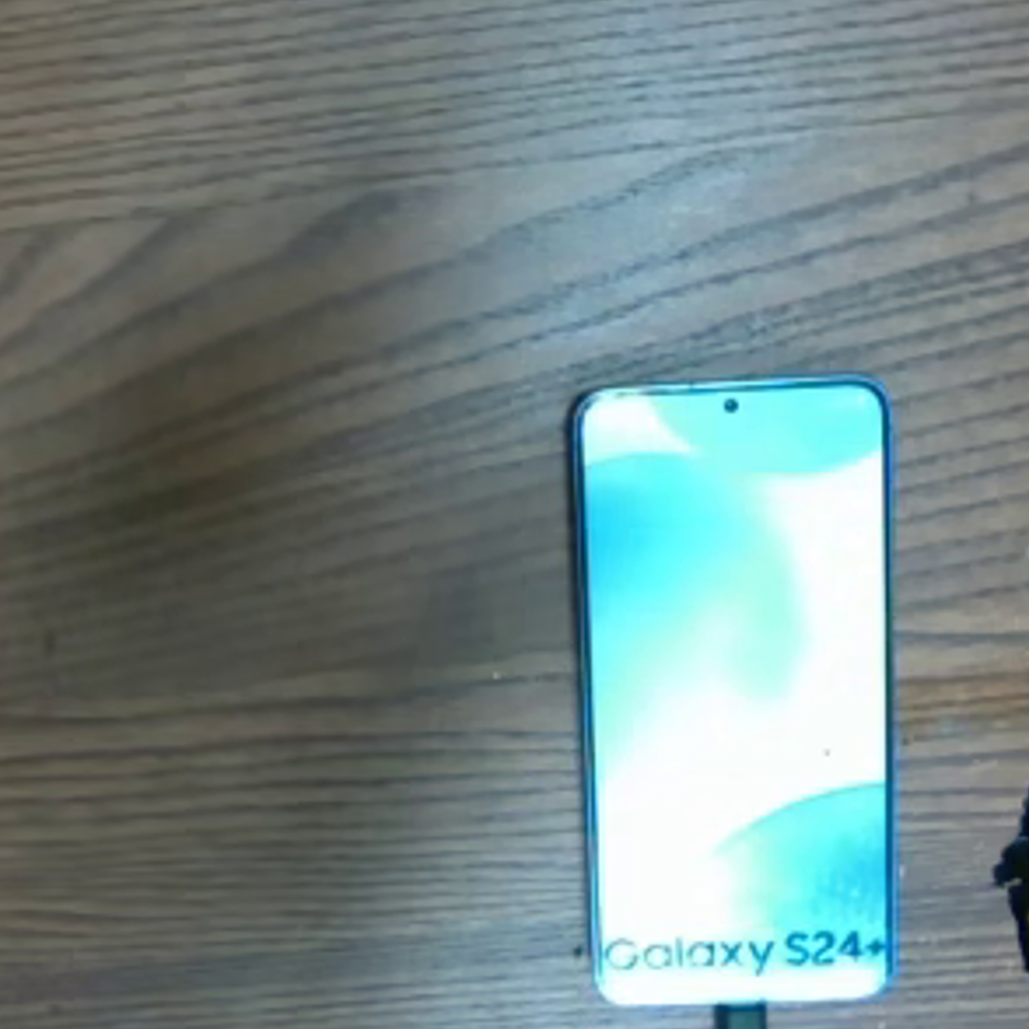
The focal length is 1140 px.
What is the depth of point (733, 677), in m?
0.28
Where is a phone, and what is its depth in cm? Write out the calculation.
Position in the image: (733, 470)
Edge pixels: (585, 698), (889, 686)
Span in the image = √((889 − 585)² + (698 − 686)²) = 304 px
Physical span ≈ 7.4 cm
Depth = focal length × physical span ÷ span in the image = 1140 × 7.4 ÷ 304 = 27.8 cm
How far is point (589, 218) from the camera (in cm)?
27.5
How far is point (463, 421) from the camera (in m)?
0.28
